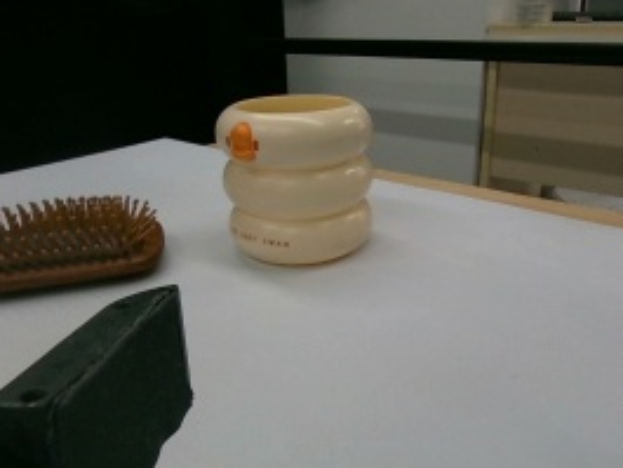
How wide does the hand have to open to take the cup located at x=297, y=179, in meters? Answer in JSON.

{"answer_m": 0.097}

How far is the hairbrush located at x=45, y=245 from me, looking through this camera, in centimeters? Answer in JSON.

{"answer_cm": 32.9}

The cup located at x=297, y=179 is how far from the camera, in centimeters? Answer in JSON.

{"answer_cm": 31.9}

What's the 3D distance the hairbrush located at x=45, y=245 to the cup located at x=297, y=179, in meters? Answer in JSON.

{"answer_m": 0.170}

